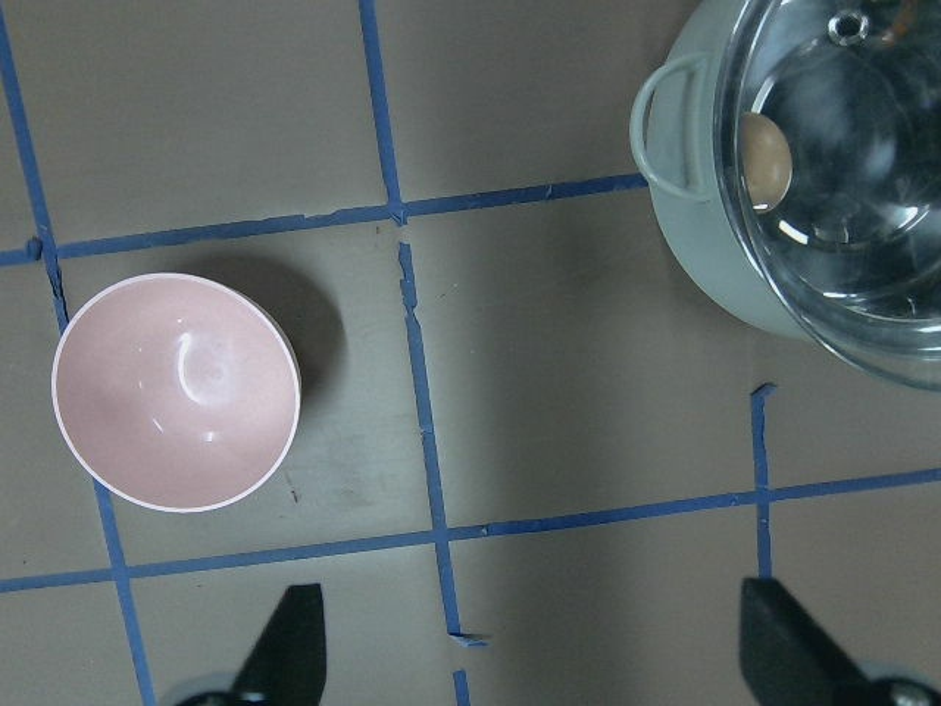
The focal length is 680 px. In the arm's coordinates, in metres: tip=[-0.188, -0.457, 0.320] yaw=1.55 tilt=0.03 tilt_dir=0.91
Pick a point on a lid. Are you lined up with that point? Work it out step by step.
Lid: at (828, 106)
Spot straight below the gripper: (484, 376)
Offset right in the picture: about 0.214 m
Offset up in the picture: about 0.170 m
Picture right, in the arm's axes = (cos(yaw), sin(yaw)) = (cos(1.55), sin(1.55)) = (0.021, 1.000)
Picture up, in the arm's axes = (-sin(yaw), cos(yaw)) = (-1.000, 0.021)
Move = offset right * picture right + offset up * picture up = 0.214 * (0.021, 1.000) + 0.170 * (-1.000, 0.021) = (-0.166, 0.218) m
New position = tip + move = (-0.188, -0.457) + (-0.166, 0.218) = (-0.354, -0.239) m
Length of the move = sqrt((-0.166)^2 + 0.218^2) = 0.274 m
Lined up (within 0.02 m)? 0.274 >= 0.02, so no
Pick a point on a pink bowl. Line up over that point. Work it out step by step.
Pink bowl: at (178, 378)
Spot straight below the gripper: (484, 376)
Offset right in the picture: about -0.210 m
Offset up in the picture: about 0.006 m
Picture right, in the arm's axes = (cos(yaw), sin(yaw)) = (cos(1.55), sin(1.55)) = (0.021, 1.000)
Picture up, in the arm's axes = (-sin(yaw), cos(yaw)) = (-1.000, 0.021)
Move = offset right * picture right + offset up * picture up = -0.210 * (0.021, 1.000) + 0.006 * (-1.000, 0.021) = (-0.010, -0.210) m
New position = tip + move = (-0.188, -0.457) + (-0.010, -0.210) = (-0.198, -0.667) m
Length of the move = sqrt((-0.010)^2 + (-0.210)^2) = 0.210 m
Lined up before moving (within 0.02 m)? 0.210 >= 0.02, so no
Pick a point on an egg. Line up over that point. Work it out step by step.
Egg: at (766, 150)
Spot straight below the gripper: (484, 376)
Offset right in the picture: about 0.159 m
Offset up in the picture: about 0.139 m
Picture right, in the arm's axes = (cos(yaw), sin(yaw)) = (cos(1.55), sin(1.55)) = (0.021, 1.000)
Picture up, in the arm's axes = (-sin(yaw), cos(yaw)) = (-1.000, 0.021)
Move = offset right * picture right + offset up * picture up = 0.159 * (0.021, 1.000) + 0.139 * (-1.000, 0.021) = (-0.136, 0.162) m
New position = tip + move = (-0.188, -0.457) + (-0.136, 0.162) = (-0.324, -0.295) m
Length of the move = sqrt((-0.136)^2 + 0.162^2) = 0.212 m
Lined up before moving (within 0.02 m)? 0.212 >= 0.02, so no
